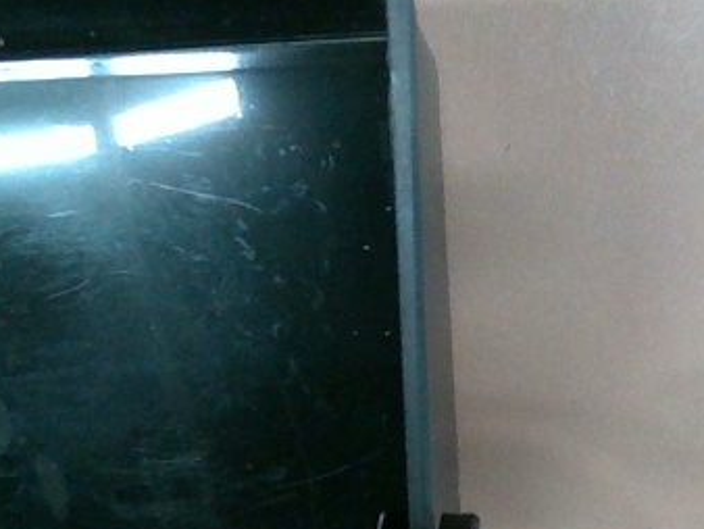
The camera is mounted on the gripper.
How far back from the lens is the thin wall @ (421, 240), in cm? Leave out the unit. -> 13.2
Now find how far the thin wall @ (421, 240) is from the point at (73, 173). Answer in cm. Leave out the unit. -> 12.6
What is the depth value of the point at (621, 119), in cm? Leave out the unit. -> 21.4
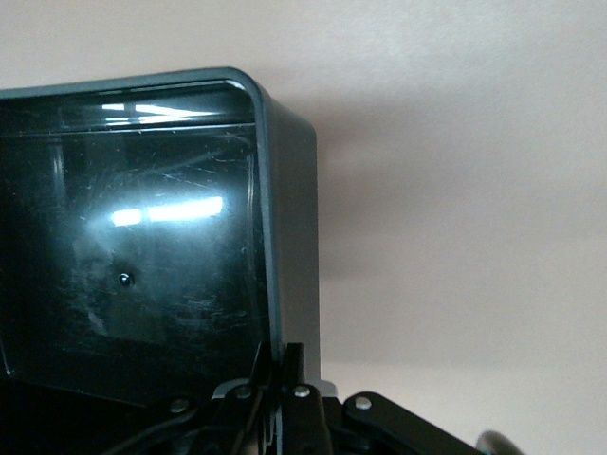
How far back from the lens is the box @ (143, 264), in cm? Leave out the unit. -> 29.9
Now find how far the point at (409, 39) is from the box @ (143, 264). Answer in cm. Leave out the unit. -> 26.0
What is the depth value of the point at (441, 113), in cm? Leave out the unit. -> 25.3
